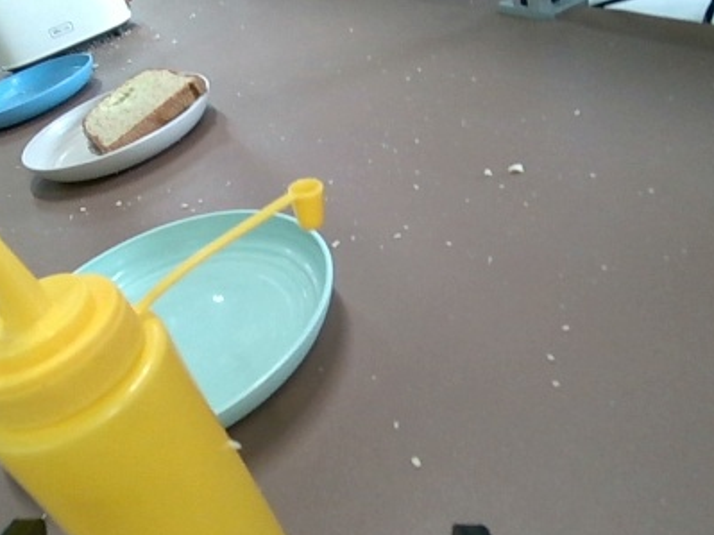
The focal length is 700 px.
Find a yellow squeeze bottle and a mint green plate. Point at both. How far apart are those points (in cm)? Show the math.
Yellow squeeze bottle: at (95, 417), depth ≈ 14.3 cm
Mint green plate: at (244, 319), depth ≈ 38.1 cm
Offset across the image ≈ 1.4 cm
Depth offset = 38.1 - 14.3 = 23.8 cm
Total distance = √(offset across the image² + depth offset²) = √(1.4² + 23.8²) = 23.8 cm
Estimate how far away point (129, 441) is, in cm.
14.8
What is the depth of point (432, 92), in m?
0.571
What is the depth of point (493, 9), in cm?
68.8
